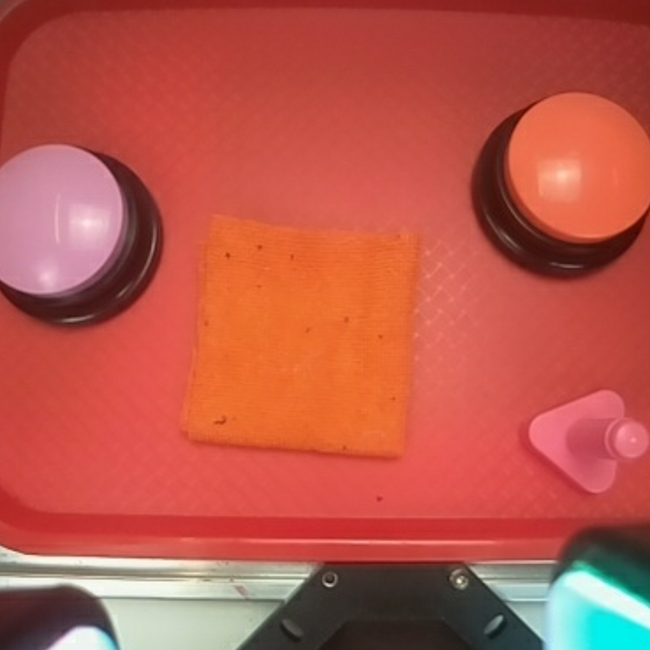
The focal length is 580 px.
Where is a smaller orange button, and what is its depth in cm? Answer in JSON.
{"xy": [576, 166], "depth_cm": 25.4}
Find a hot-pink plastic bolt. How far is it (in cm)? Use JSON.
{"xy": [592, 441], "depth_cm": 26.6}
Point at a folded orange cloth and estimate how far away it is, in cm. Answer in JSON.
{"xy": [305, 335], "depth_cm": 27.0}
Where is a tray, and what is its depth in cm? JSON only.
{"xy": [337, 509], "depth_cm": 27.8}
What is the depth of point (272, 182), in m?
0.287
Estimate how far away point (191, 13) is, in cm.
29.1
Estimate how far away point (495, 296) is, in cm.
28.5
